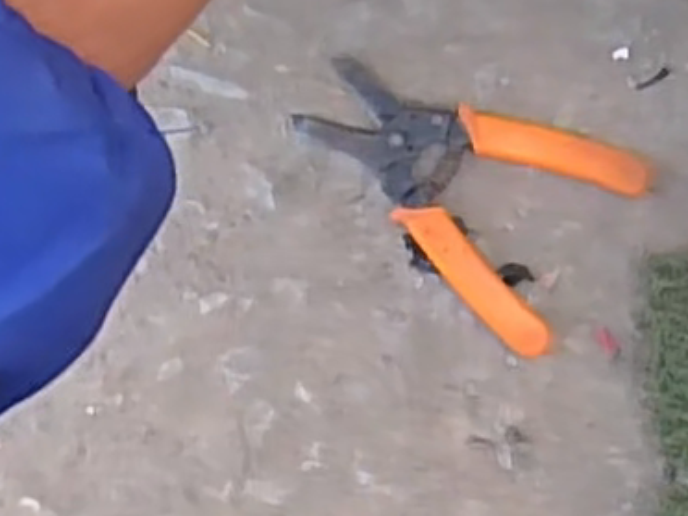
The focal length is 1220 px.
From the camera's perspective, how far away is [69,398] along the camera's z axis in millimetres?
593

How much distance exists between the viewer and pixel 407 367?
1.846ft

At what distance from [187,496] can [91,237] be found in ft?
1.298

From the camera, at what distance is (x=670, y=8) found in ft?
1.832

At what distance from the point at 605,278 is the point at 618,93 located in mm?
88

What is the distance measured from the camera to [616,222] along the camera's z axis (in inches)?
21.96

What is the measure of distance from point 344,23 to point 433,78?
0.049 meters

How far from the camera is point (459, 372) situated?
0.560 m

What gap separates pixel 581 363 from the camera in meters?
0.555

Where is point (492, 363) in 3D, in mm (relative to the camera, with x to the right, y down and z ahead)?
(69, 48, 560)

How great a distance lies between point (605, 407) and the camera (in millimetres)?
552

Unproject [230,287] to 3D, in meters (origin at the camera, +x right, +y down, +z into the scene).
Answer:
(-0.052, 0.013, 0.575)

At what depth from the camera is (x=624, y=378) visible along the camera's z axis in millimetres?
551

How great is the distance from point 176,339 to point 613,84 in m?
0.238

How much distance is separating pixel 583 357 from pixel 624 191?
79 mm

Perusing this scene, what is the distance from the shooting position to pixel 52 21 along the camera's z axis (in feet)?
0.623

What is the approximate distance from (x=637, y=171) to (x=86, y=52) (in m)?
0.393

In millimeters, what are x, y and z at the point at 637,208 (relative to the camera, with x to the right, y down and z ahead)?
(137, -23, 557)
